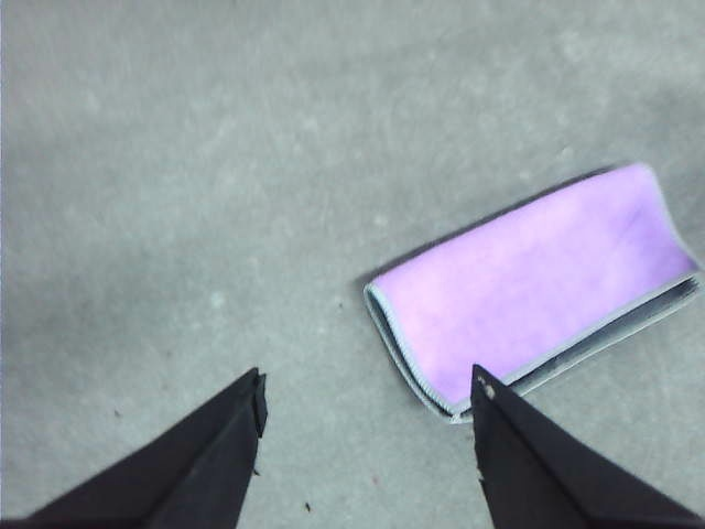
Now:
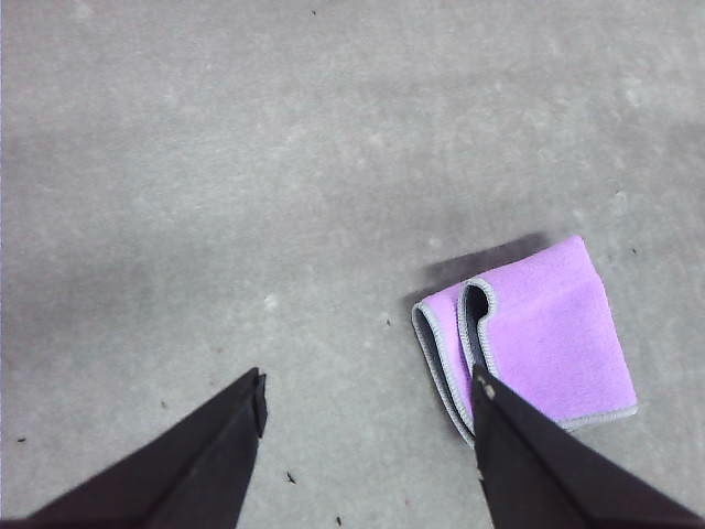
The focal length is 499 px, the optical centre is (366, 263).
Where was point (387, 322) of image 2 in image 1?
[339, 306]
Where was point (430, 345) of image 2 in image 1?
[385, 324]
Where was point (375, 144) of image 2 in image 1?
[310, 129]
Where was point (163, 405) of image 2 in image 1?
[117, 414]
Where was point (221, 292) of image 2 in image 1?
[165, 295]
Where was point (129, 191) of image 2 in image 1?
[58, 204]
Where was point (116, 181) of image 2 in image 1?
[44, 195]
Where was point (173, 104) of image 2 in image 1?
[95, 110]
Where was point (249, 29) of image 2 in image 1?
[167, 25]
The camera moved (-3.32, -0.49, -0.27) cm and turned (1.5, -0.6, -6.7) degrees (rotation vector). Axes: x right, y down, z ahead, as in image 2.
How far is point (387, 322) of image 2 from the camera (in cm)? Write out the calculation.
In image 1: (339, 306)
Lens distortion: small
With the camera's turn undone = (339, 306) rotated by (-1.5, 0.6, 6.7) degrees = (339, 316)
Disparity in x = 339 - 387 = -48 px
Pixels from centre = 339 - 366 = -27 px
Depth = (focal length * move right - pixels from centre * move ahead) / disparity = (499 * (-3.32) - (-27) * (-0.27)) / (-48) = (-1656.68 - 7.29) / (-48) = -1663.97 / (-48) = 34.7 cm
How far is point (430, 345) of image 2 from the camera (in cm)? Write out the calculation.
In image 1: (385, 324)
Lens distortion: small
With the camera's turn undone = (385, 324) rotated by (-1.5, 0.6, 6.7) degrees = (382, 339)
Disparity in x = 382 - 430 = -48 px
Pixels from centre = 382 - 366 = 16 px
Depth = (focal length * move right - pixels from centre * move ahead) / disparity = (499 * (-3.32) - 16 * (-0.27)) / (-48) = (-1656.68 - (-4.32)) / (-48) = -1652.36 / (-48) = 34.4 cm
